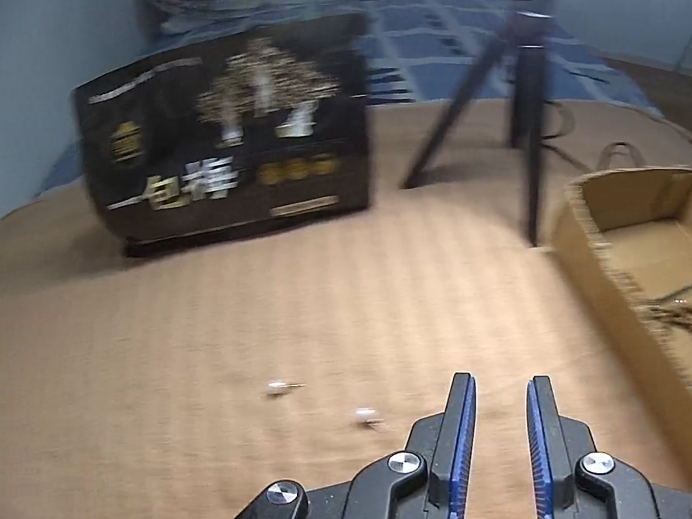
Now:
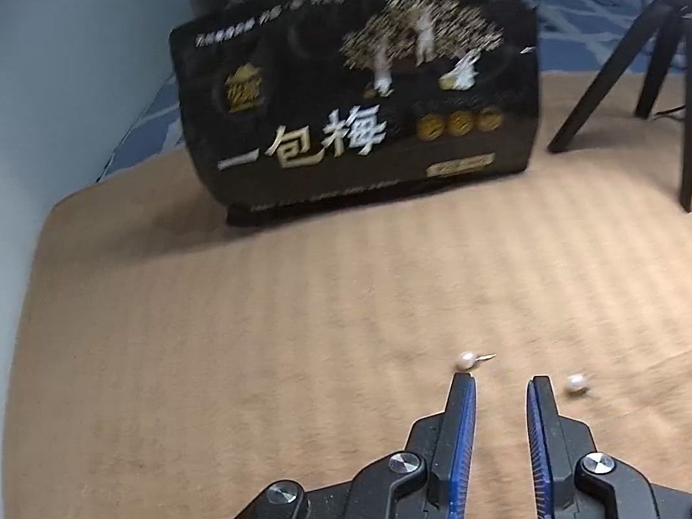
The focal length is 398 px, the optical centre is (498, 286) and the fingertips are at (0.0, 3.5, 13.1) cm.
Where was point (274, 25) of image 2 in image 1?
[148, 86]
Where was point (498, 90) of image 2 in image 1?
[332, 136]
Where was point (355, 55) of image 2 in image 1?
[207, 111]
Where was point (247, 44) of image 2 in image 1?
[129, 102]
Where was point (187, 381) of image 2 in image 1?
[87, 391]
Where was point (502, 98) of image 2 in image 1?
[336, 144]
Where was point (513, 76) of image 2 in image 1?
[346, 121]
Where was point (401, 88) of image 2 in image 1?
[247, 138]
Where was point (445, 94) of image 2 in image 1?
[284, 143]
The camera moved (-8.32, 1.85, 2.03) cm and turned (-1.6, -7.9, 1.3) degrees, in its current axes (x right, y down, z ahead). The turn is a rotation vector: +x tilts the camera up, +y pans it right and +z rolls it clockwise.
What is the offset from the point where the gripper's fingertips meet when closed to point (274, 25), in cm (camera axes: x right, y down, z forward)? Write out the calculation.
Same point in image 1: (148, 86)
Lens distortion: too large to triangulate
Depth ≈ 16.4 cm
Right of the camera ≈ -12.8 cm
Down from the camera ≈ -14.9 cm
From the fingertips = (right, down, depth) - fingertips = (-12.8, -14.9, 16.4) - (0.0, 3.5, 13.1) = (-12.8, -18.4, 3.3) cm
Would the fingertips close on that exact spot? no
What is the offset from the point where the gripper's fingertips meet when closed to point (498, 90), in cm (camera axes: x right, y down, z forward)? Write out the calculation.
Same point in image 1: (332, 136)
Lens distortion: too large to triangulate
Depth ≈ 23.5 cm
Right of the camera ≈ 0.0 cm
Down from the camera ≈ -12.6 cm
From the fingertips = (right, down, depth) - fingertips = (0.0, -12.6, 23.5) - (0.0, 3.5, 13.1) = (0.0, -16.1, 10.4) cm
Would the fingertips close on that exact spot? no
